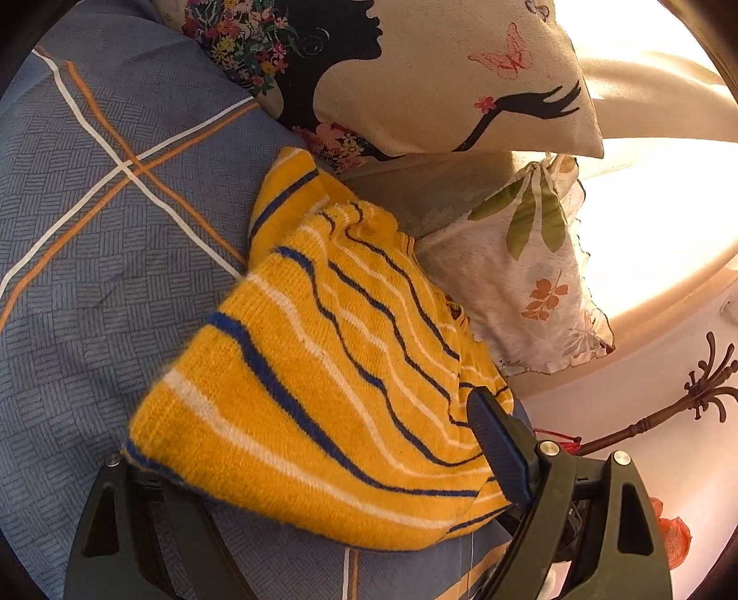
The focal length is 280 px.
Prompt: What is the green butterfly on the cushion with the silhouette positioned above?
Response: The butterfly is pink, not green; it's above the silhouette's hand.

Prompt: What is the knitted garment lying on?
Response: The knitted garment is lying on the bedding.

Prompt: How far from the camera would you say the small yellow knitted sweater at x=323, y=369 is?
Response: 0.110 m

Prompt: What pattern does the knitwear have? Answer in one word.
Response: Stripes

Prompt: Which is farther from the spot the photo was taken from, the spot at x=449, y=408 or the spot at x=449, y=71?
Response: the spot at x=449, y=408

